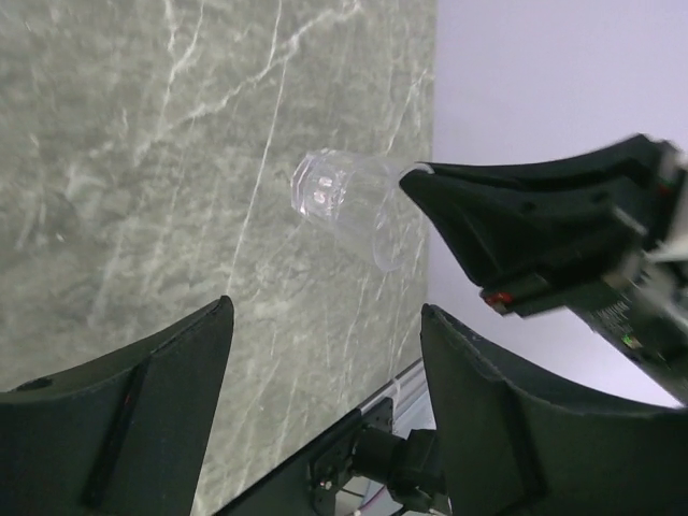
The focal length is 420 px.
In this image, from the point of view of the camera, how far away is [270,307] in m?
0.414

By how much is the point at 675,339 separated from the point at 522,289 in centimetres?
7.0

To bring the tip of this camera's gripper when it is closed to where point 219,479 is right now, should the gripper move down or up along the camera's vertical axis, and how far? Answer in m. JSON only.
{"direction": "down", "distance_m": 0.180}

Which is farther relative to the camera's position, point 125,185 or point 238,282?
point 238,282

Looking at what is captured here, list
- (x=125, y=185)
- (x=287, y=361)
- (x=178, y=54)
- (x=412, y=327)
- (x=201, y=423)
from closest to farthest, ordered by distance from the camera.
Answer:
(x=201, y=423) < (x=125, y=185) < (x=178, y=54) < (x=287, y=361) < (x=412, y=327)

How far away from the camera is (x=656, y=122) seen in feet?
1.897

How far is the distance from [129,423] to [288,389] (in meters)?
0.384

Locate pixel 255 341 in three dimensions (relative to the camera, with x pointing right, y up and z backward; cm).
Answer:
(-8.3, -7.7, -40.0)

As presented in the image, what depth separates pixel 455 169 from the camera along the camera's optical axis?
0.769 ft

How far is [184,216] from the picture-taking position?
32.3cm

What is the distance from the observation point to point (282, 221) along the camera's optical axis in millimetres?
417

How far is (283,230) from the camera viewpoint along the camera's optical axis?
0.420 metres

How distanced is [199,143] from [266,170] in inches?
3.00

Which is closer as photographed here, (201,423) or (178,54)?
(201,423)

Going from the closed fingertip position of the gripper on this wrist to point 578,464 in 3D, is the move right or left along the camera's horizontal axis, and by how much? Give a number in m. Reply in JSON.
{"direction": "right", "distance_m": 0.036}

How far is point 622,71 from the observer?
0.591 m

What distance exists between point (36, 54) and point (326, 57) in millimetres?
288

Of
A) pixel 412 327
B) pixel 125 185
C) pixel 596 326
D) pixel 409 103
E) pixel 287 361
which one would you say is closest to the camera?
pixel 596 326

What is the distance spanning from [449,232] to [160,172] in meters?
0.208

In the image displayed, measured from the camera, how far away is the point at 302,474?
1.562ft

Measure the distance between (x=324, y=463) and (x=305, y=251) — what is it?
0.257 meters

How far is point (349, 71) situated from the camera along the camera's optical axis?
0.493 m

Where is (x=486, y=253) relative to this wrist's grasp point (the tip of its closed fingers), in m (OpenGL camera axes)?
(0.086, 0.022, -0.084)

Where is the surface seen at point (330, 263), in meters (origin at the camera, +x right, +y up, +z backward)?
(-0.014, -0.004, -0.494)

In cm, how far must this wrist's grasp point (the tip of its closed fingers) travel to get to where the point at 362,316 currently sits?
42.5

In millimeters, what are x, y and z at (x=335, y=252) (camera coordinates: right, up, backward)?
(-8, 10, -501)

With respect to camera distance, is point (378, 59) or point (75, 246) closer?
point (75, 246)
